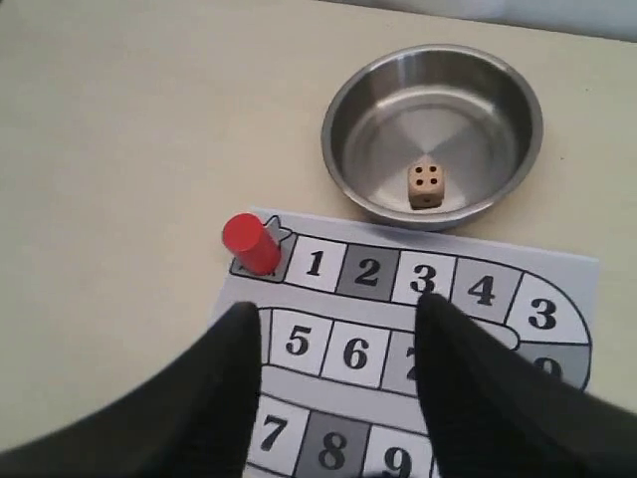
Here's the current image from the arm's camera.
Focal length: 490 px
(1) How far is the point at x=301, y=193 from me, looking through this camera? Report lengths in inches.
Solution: Around 18.0 in.
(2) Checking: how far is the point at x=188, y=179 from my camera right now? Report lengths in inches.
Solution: That's 19.4 in.
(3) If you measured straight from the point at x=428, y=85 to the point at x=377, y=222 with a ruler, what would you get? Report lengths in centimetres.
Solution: About 14.8 cm.
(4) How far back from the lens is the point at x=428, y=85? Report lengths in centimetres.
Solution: Around 47.1 cm.
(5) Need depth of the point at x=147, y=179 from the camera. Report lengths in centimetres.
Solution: About 50.3 cm.
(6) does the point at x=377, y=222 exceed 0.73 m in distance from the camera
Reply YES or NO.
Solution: NO
